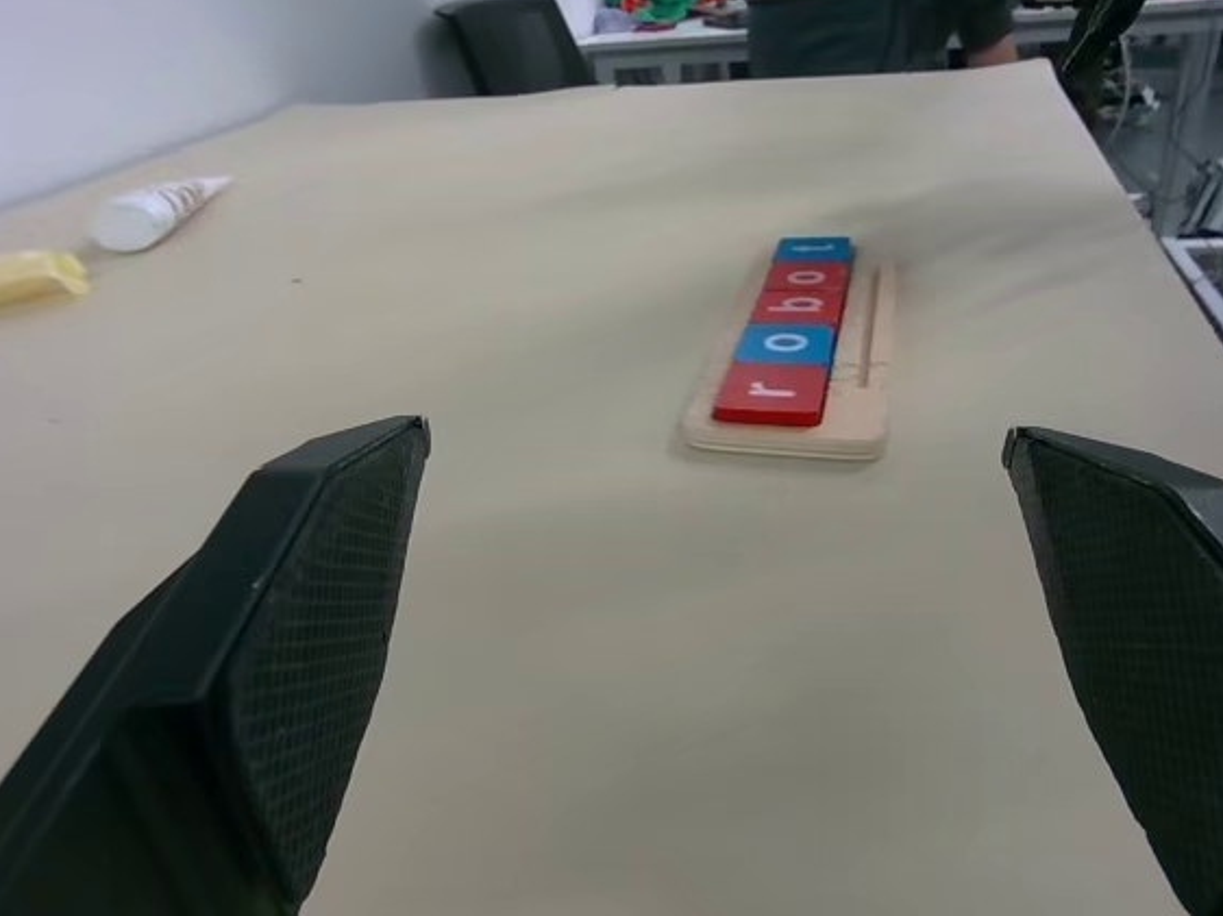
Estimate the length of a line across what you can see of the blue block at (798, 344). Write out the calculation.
Physical span: about 2.8 cm
Edges: (741, 342), (835, 346)
Span in pixels = sqrt((835 - 741)^2 + (346 - 342)^2) = 94 px
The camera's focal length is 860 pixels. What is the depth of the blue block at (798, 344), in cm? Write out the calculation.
Depth = focal length * physical span / span in pixels = 860 * 2.8 / 94 = 25.6 cm
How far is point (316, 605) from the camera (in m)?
0.07
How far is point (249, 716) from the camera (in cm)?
6.0
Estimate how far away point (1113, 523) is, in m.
0.08
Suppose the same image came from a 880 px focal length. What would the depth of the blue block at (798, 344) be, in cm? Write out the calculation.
Depth = focal length * physical span / span in pixels = 880 * 2.8 / 94 = 26.2 cm
